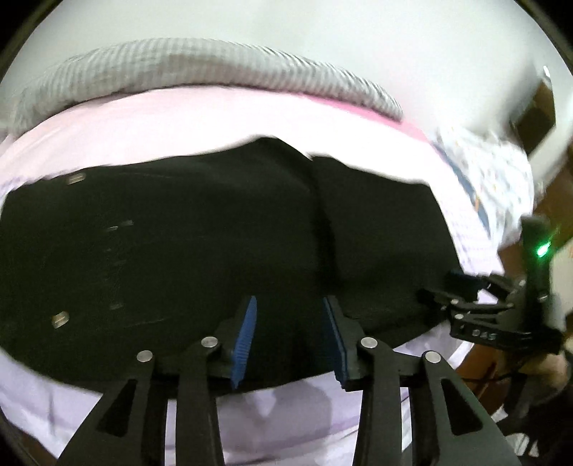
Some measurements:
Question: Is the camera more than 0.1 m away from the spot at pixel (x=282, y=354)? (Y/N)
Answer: Y

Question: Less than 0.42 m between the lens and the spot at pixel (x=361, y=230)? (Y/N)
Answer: Y

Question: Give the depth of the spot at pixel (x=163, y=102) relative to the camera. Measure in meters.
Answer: 0.253

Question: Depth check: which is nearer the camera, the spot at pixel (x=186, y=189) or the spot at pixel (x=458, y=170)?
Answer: spot at pixel (x=186, y=189)

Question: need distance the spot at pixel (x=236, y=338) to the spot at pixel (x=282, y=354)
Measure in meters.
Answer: 0.064

